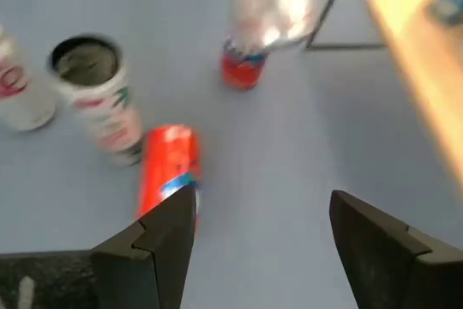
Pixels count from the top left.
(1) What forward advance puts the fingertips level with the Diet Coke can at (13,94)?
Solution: That'd be 19.7 centimeters.
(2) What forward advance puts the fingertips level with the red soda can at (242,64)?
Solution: That'd be 30.3 centimeters.
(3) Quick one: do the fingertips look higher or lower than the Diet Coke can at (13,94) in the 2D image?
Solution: In the 2D image, the fingertips appear lower than the Diet Coke can at (13,94).
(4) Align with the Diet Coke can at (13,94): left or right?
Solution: It's left for the Diet Coke can at (13,94).
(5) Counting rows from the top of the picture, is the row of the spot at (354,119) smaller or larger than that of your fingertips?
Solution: The row number is smaller for the spot at (354,119).
